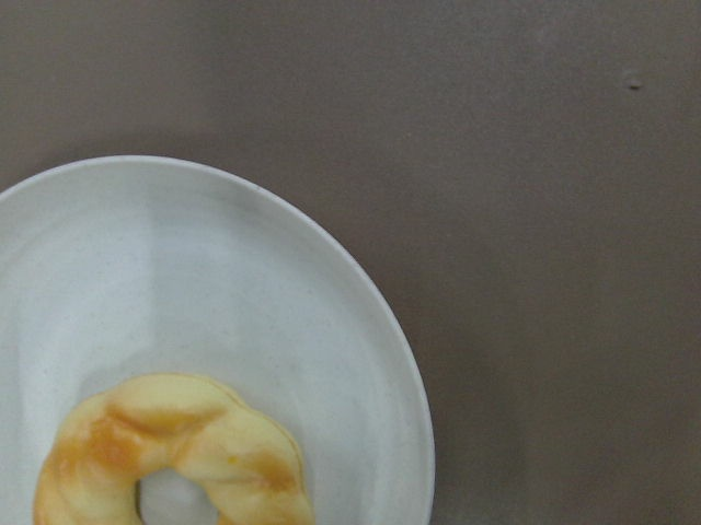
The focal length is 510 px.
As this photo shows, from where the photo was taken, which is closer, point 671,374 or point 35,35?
point 671,374

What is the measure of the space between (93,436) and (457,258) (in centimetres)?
14.2

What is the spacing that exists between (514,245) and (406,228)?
3.8cm

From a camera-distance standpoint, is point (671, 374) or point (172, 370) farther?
point (172, 370)

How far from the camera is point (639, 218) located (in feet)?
0.562

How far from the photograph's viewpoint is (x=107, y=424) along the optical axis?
0.176 m

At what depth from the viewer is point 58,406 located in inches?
7.96

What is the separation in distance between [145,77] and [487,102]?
126 millimetres

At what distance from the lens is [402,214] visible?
18.2 centimetres

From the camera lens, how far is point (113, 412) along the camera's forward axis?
0.176m

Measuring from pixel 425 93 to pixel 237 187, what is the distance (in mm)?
73

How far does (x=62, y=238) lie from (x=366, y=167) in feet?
0.384

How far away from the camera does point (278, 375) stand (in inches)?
7.47

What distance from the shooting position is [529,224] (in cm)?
17.6

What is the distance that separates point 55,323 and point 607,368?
0.679 ft

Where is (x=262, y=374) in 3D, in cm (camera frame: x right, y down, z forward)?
(-3.4, 4.3, 19.1)

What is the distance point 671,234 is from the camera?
17.0 cm

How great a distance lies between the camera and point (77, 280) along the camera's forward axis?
19.5cm

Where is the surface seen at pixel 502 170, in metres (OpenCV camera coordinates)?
(0.052, -0.032, 0.176)

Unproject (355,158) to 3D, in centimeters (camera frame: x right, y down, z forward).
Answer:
(0.1, -3.7, 18.2)
